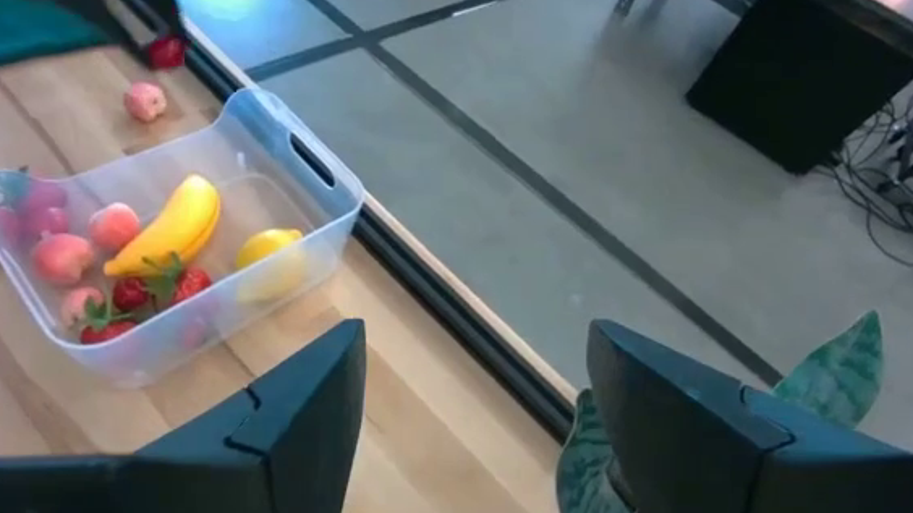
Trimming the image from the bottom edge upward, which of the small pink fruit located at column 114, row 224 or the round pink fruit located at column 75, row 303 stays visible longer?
the small pink fruit
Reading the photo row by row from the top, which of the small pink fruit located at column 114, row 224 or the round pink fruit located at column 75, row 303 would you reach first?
the small pink fruit
